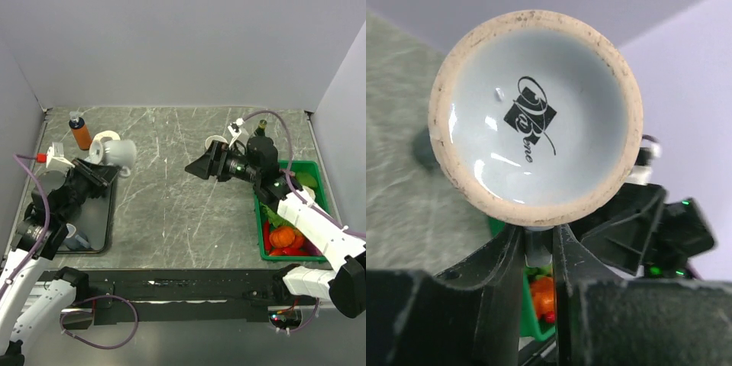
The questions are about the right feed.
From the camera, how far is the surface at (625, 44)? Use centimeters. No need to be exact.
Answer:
It's roughly 89 cm from the lens.
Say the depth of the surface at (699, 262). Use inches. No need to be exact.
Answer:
Roughly 30 in.
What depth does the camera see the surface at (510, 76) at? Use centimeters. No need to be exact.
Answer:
Roughly 9 cm from the viewpoint.
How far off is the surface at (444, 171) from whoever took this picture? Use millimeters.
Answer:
The depth is 87 mm.
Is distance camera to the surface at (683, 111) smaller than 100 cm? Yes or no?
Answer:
Yes.
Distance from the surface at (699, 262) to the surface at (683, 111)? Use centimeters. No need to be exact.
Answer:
Just about 40 cm.
